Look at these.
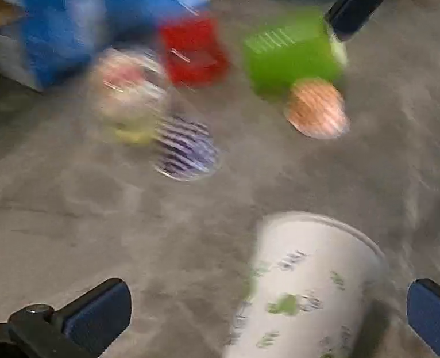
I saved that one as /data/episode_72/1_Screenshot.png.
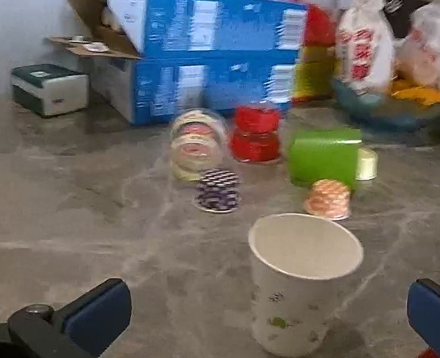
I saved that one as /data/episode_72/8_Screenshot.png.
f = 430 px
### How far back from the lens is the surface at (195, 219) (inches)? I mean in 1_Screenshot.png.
approx. 12.0 inches

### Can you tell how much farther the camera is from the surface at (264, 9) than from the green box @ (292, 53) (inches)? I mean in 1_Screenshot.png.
approx. 8.7 inches

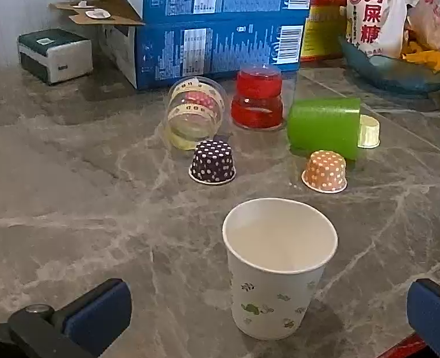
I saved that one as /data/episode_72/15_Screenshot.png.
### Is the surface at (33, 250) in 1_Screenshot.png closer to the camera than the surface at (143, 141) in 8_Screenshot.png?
yes

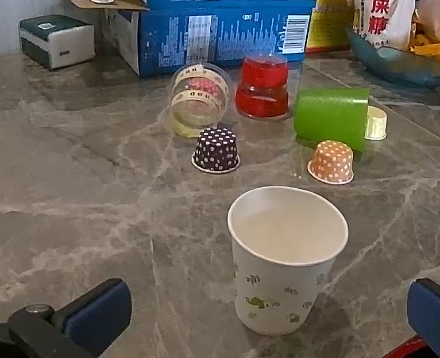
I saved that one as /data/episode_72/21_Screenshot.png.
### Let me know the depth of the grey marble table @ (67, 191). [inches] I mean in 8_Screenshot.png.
approx. 17.9 inches

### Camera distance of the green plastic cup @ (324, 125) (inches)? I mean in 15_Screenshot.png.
approx. 18.4 inches

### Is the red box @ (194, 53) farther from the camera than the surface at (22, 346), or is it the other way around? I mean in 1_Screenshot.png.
the red box @ (194, 53)

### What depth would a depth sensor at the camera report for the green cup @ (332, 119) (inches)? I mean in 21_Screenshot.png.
approx. 17.9 inches

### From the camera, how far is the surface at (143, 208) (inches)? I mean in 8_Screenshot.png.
approx. 17.1 inches

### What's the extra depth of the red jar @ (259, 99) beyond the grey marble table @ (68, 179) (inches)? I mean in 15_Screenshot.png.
approx. 3.5 inches

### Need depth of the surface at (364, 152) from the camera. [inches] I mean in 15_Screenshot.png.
approx. 20.4 inches

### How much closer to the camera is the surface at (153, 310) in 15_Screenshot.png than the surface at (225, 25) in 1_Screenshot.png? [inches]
10.1 inches

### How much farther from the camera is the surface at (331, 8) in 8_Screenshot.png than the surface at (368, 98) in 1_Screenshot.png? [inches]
21.4 inches

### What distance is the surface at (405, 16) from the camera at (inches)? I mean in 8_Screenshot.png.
approx. 39.7 inches

